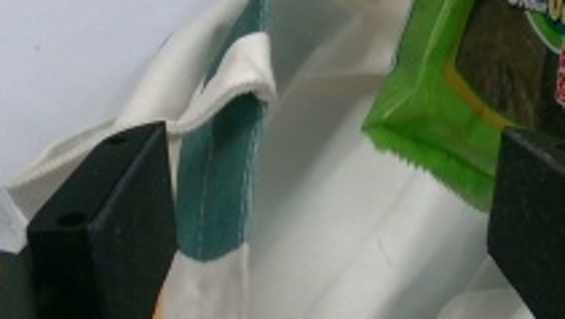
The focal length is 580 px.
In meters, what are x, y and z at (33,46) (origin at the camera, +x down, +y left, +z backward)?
(-0.066, 0.146, -0.345)

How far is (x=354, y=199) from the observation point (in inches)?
12.06

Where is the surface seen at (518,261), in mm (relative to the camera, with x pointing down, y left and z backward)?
(18, -41, -99)

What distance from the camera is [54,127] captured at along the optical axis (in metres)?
0.315

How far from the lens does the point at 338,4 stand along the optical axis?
0.313 m

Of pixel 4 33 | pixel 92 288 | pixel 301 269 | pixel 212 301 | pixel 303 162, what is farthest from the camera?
pixel 4 33

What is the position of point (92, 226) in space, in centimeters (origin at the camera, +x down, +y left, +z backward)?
(0.9, 2.4, -7.4)

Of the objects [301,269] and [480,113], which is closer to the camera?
[480,113]

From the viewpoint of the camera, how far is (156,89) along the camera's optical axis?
0.802 ft

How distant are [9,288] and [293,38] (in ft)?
0.760

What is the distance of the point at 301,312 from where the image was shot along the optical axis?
268 millimetres

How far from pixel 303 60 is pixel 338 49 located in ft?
0.139

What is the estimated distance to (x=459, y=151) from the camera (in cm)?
14.7

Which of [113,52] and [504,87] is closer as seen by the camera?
[504,87]

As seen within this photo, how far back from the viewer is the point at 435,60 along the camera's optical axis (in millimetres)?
142

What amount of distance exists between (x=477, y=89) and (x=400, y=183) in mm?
167

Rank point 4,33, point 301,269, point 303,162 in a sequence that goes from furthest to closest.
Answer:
point 4,33 > point 303,162 > point 301,269

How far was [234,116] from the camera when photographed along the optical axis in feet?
0.538

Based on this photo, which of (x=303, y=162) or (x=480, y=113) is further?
(x=303, y=162)

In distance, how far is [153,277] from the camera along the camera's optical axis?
9.8 cm

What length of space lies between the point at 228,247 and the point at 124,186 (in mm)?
61

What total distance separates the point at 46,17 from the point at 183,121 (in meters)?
0.249

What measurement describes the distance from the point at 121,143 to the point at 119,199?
2.2 centimetres
